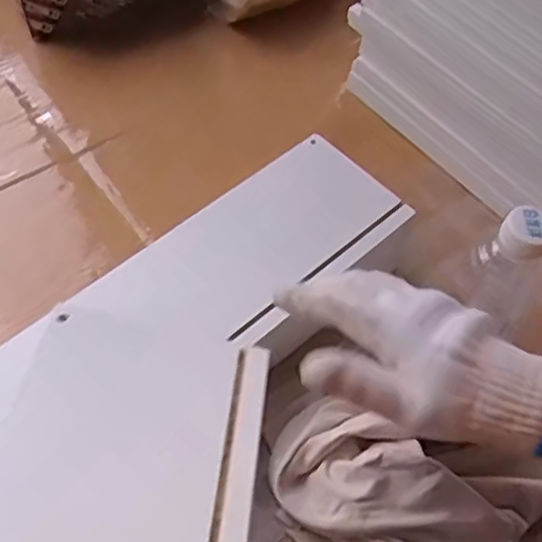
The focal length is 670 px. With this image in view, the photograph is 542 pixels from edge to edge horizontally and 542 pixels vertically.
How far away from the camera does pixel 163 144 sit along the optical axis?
733 millimetres

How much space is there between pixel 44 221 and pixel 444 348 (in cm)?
43.4

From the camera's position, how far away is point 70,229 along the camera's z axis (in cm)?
64.2

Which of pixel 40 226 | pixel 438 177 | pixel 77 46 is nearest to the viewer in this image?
pixel 40 226

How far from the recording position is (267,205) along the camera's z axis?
56.1cm

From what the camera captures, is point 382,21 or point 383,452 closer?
point 383,452

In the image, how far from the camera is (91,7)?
0.804m

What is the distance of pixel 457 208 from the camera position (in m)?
0.686

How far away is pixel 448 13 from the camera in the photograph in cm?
60.4

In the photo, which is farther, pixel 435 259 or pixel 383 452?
pixel 435 259

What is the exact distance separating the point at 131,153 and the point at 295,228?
260mm

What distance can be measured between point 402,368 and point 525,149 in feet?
1.065

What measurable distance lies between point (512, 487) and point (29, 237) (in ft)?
1.542

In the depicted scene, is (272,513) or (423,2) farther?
(423,2)

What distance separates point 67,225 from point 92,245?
0.035 meters

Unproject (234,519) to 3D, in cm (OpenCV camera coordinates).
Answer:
(-1.6, 10.9, 30.1)

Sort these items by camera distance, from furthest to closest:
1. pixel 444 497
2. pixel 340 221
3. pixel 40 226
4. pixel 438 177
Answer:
pixel 438 177
pixel 40 226
pixel 340 221
pixel 444 497

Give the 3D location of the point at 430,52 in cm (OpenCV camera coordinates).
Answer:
(15.4, -21.0, 64.4)

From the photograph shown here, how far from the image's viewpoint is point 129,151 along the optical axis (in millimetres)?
732

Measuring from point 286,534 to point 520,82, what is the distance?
1.364 ft

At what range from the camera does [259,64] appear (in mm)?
825

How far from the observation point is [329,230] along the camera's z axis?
565 mm

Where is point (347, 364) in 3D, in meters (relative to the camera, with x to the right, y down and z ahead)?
(0.041, 0.051, 0.367)
